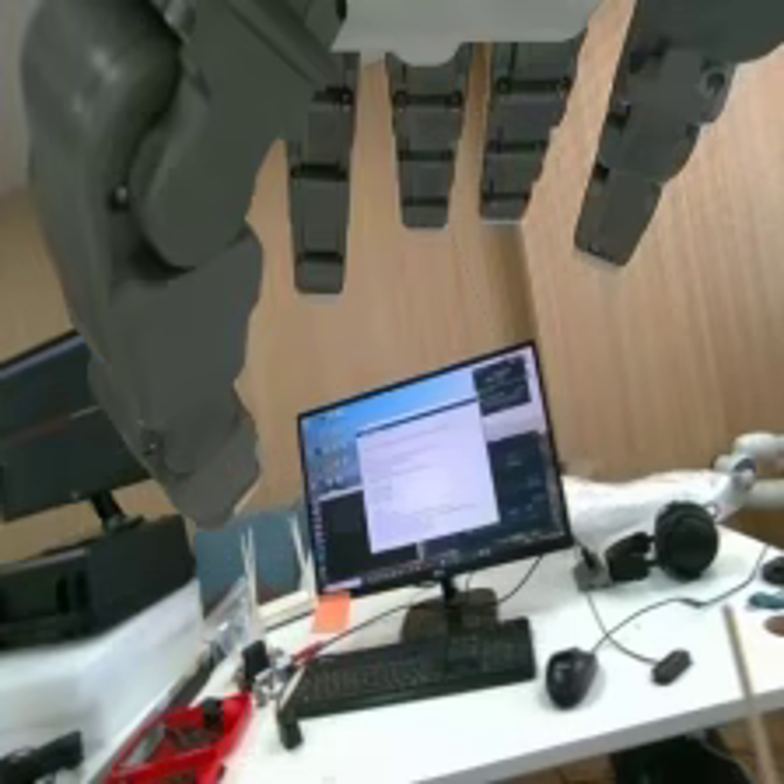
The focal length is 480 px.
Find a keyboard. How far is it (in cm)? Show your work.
Position in the image: (502, 656)
Opposite edges: (296, 691), (530, 648)
Apparent span = sqrt((530 - 296)^2 + (691 - 648)^2) = 238 px
Physical span ≈ 40.5 cm
Depth = focal length * physical span / apparent span = 480 * 40.5 / 238 = 81.7 cm
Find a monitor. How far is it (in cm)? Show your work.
Position in the image: (442, 474)
Opposite edges: (311, 497), (554, 448)
Apparent span = sqrt((554 - 311)^2 + (497 - 448)^2) = 248 px
Physical span ≈ 52.2 cm
Depth = focal length * physical span / apparent span = 480 * 52.2 / 248 = 101.0 cm
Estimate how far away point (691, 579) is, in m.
0.878
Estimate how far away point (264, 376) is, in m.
2.256
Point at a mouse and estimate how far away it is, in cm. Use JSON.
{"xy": [568, 673], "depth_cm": 65.9}
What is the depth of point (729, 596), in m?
0.794
